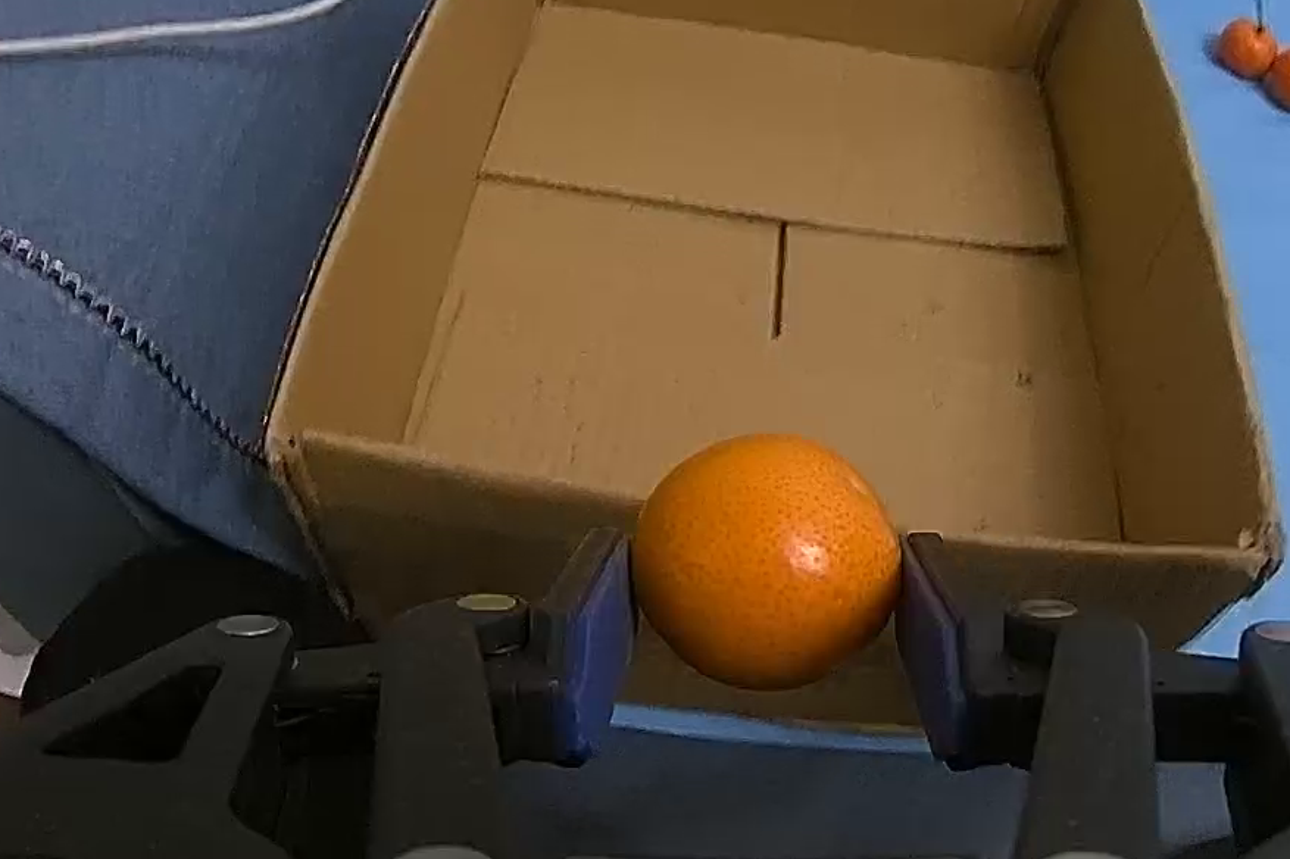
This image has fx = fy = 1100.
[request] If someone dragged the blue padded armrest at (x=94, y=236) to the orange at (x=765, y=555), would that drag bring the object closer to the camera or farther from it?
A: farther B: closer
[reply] B
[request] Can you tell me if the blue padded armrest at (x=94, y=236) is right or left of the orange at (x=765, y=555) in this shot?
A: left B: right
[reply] A
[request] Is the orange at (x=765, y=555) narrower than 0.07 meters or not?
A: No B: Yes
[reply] B
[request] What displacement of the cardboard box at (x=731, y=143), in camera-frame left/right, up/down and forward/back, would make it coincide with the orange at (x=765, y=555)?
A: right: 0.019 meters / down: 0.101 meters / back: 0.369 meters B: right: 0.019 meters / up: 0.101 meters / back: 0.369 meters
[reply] A
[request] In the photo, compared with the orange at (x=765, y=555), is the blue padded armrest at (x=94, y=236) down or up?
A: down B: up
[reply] B
